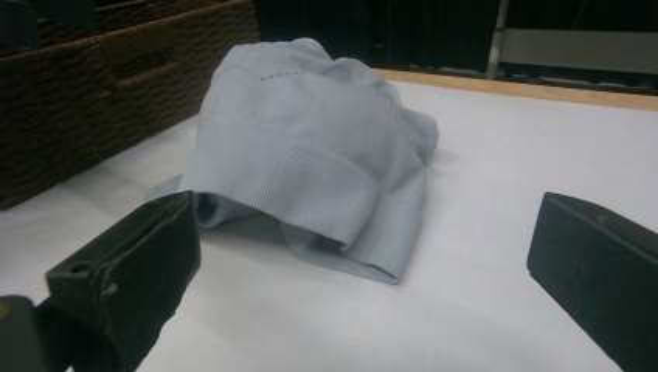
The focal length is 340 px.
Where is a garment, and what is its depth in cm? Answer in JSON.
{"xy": [311, 130], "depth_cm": 21.6}
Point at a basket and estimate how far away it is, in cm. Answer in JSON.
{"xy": [95, 86], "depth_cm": 34.9}
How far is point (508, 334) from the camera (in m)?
0.178
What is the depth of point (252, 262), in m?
0.237
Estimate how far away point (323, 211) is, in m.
0.203
